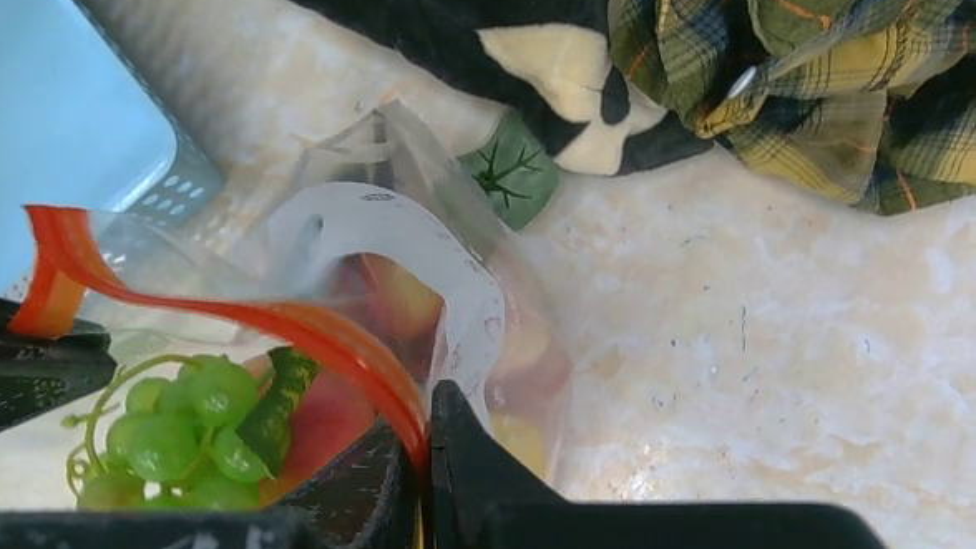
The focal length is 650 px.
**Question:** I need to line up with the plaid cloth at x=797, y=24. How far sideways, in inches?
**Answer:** right 4.7 inches

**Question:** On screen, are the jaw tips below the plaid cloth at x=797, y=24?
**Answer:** yes

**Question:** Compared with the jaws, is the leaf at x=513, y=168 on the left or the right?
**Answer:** right

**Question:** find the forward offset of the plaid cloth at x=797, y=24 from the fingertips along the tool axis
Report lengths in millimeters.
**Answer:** 124 millimeters

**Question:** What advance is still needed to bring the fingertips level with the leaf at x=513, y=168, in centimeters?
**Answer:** 21.5 centimeters

